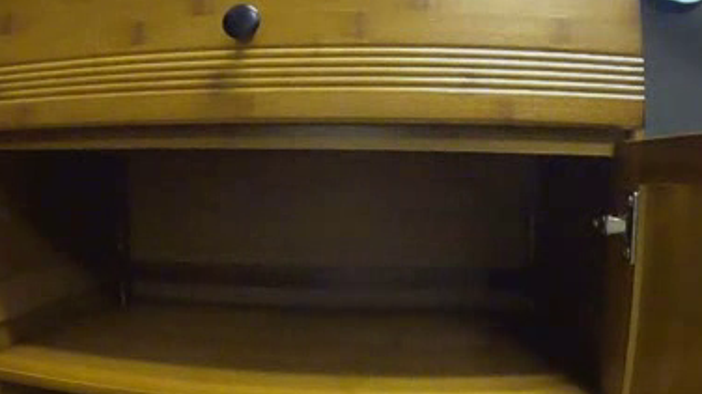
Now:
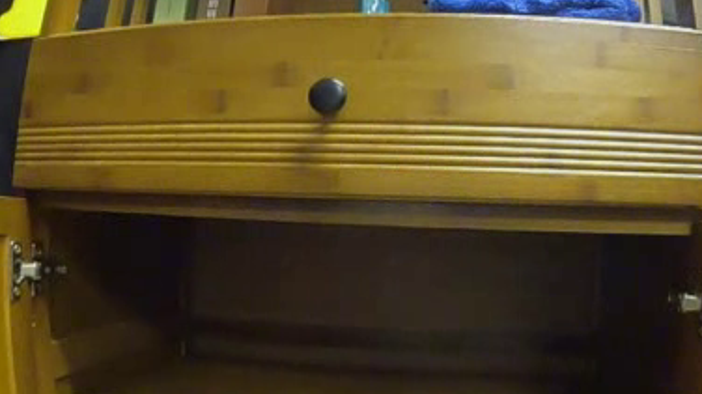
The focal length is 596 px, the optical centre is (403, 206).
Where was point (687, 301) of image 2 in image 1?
[612, 223]
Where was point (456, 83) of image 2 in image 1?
[371, 5]
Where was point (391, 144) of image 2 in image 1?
[306, 67]
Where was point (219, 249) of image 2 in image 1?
[153, 194]
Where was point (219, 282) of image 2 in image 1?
[154, 228]
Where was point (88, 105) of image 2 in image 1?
[12, 45]
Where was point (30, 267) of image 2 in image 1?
out of view
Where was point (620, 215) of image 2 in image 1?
[540, 137]
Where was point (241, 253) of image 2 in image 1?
[175, 197]
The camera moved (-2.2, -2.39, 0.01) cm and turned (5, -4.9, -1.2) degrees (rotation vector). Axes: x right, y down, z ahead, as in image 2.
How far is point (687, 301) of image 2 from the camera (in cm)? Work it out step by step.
In image 1: (612, 223)
Lens distortion: too large to triangulate
Estimated depth ≈ 39.4 cm
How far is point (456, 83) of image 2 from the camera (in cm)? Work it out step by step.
In image 1: (371, 5)
Lens distortion: too large to triangulate
Estimated depth ≈ 39.7 cm
